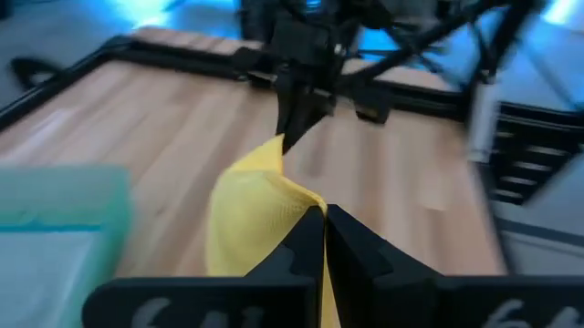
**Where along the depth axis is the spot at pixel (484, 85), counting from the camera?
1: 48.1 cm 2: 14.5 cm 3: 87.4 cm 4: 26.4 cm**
1

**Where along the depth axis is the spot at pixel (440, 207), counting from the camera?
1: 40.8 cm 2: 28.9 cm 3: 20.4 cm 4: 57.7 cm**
1

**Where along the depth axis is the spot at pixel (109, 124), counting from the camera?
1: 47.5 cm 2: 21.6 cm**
1

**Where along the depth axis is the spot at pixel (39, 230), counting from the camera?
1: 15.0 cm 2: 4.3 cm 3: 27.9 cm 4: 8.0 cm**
3

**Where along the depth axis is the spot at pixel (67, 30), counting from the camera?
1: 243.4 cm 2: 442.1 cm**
1

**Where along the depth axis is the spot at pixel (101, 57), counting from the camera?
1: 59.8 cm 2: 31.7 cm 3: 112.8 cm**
1

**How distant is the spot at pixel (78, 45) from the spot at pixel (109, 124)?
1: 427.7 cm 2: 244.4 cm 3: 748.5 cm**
2

